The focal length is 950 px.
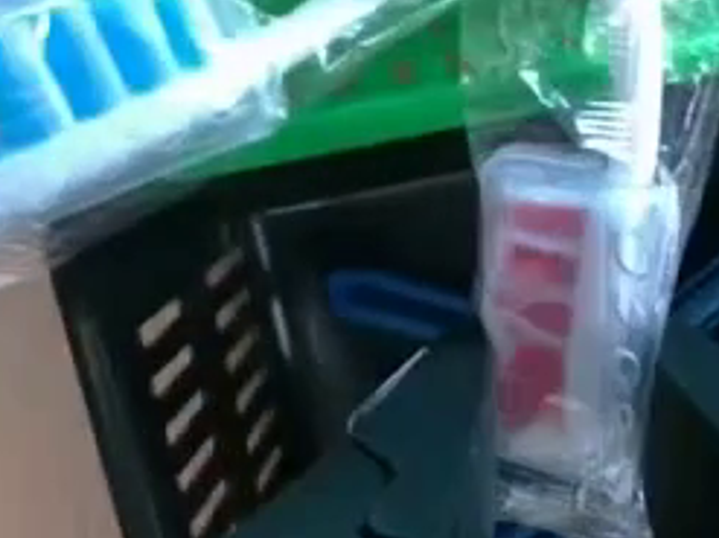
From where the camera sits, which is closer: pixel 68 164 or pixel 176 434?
pixel 68 164

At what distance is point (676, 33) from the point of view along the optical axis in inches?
3.83

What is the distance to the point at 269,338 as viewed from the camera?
165 millimetres

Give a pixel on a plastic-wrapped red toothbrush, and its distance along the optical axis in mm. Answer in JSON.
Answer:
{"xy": [563, 295], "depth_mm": 93}

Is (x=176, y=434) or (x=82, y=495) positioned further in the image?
(x=82, y=495)

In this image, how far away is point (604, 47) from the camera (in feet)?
0.311

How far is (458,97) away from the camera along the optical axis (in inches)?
4.10

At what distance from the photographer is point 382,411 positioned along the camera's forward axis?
0.266 ft

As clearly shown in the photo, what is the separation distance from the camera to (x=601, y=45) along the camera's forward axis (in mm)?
95

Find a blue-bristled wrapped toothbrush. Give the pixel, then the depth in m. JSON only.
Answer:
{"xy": [91, 59], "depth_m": 0.089}

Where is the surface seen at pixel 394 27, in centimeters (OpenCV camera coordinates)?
(0.4, -2.6, 10.2)

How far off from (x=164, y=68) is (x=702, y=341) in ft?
0.195

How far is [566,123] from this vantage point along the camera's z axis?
0.095 m

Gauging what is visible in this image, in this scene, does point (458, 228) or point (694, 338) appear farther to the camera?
point (458, 228)

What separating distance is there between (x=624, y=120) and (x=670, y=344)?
0.076 feet

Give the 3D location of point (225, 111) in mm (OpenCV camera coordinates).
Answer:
(-13, -15, 93)

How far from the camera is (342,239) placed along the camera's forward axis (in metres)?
0.161

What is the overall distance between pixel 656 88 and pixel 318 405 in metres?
0.096

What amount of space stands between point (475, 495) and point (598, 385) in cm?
2.4
